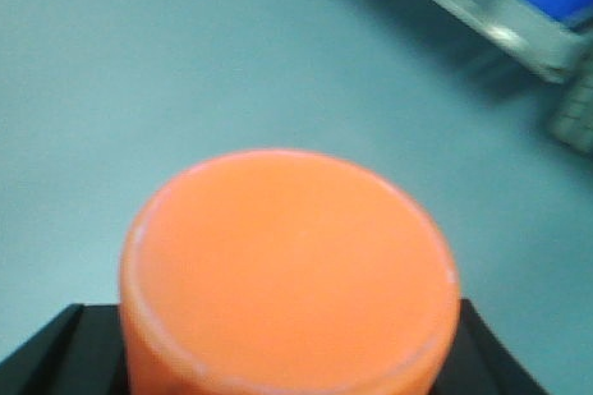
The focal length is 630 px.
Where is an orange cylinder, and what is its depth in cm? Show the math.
Position in the image: (289, 285)
Opposite edges: (122, 323), (455, 323)
Apparent span = 455 - 122 = 333 px
Physical span ≈ 4.2 cm
Distance from the camera = focal length * physical span / apparent span = 630 * 4.2 / 333 = 7.9 cm
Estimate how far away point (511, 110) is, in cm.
156.4
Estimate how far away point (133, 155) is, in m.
1.305
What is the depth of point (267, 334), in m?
0.076
